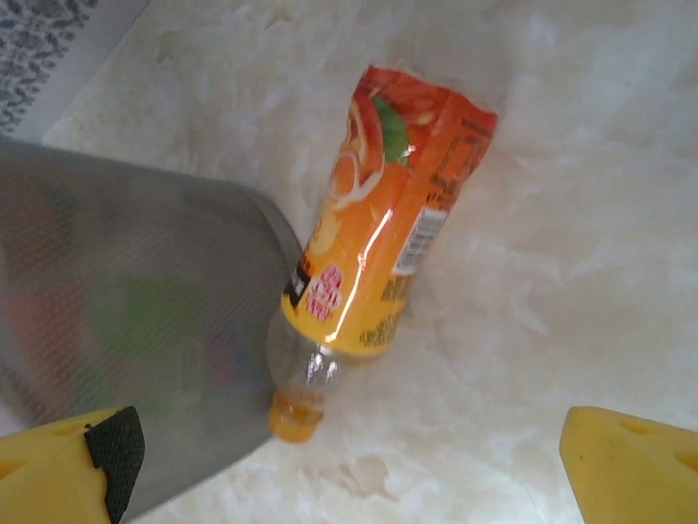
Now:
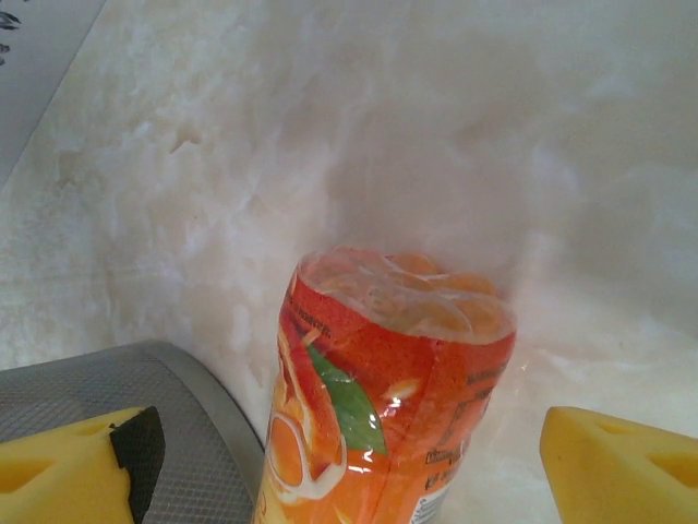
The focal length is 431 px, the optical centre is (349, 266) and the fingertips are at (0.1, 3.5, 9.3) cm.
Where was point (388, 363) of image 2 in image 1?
[419, 100]
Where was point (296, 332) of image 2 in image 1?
[365, 94]
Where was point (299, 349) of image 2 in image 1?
[365, 102]
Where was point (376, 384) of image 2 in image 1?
[410, 114]
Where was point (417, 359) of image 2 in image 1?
[435, 99]
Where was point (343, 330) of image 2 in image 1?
[395, 83]
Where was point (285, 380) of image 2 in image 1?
[351, 130]
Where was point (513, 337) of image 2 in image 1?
[495, 118]
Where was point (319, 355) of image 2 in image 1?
[378, 100]
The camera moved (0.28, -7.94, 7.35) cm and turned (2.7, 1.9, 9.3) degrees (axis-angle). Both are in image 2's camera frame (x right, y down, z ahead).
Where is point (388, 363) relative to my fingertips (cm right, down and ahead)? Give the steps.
In image 1: (419, 100)
Lens distortion: small
Without the rotation = (419, 100) rotated by (-2.7, -1.9, -9.3) degrees = (378, 116)
Disparity in y = 116 - 363 = -247 px
Pixels from centre = 116 - 266 = -150 px
Depth = (focal length * move down - pixels from centre * move ahead) / disparity = (431 * (-7.94) - (-150) * 7.35) / (-247) = (-3422.14 - (-1102.5)) / (-247) = -2319.64 / (-247) = 9.4 cm
Right of the camera = (x - centre x) * depth / focal length = (388 - 349) * 9.4 / 431 = 0.9 cm
Down from the camera = (y - centre y) * depth / focal length = (363 - 266) * 9.4 / 431 = 2.1 cm
Offset = (right, down, depth) - fingertips = (0.9, 2.1, 9.4) - (0.1, 3.5, 9.3) = (0.8, -1.4, 0.1) cm
Would closing now pinch that exact spot? maybe
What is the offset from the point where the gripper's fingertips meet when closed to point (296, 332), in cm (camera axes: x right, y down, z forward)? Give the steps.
In image 1: (365, 94)
Lens distortion: small
Without the rotation = (365, 94) rotated by (-2.7, -1.9, -9.3) degrees = (325, 118)
Disparity in y = 118 - 332 = -214 px
Pixels from centre = 118 - 266 = -148 px
Depth = (focal length * move down - pixels from centre * move ahead) / disparity = (431 * (-7.94) - (-148) * 7.35) / (-214) = (-3422.14 - (-1087.8)) / (-214) = -2334.34 / (-214) = 10.9 cm
Right of the camera = (x - centre x) * depth / focal length = (296 - 349) * 10.9 / 431 = -1.3 cm
Down from the camera = (y - centre y) * depth / focal length = (332 - 266) * 10.9 / 431 = 1.7 cm
Offset = (right, down, depth) - fingertips = (-1.3, 1.7, 10.9) - (0.1, 3.5, 9.3) = (-1.4, -1.8, 1.6) cm
Would closing now pinch that exact spot? no
